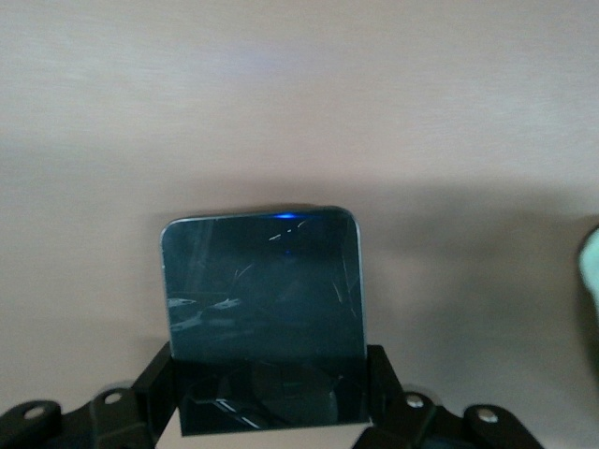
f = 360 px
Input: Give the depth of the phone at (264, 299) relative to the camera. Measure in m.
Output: 0.136 meters
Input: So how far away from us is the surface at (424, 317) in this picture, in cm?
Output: 17.5 centimeters
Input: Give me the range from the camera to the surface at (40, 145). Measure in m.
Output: 0.147 meters
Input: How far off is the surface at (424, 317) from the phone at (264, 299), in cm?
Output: 8.5 centimeters
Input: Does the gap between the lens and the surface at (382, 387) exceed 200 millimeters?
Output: no
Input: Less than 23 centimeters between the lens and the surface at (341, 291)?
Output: yes
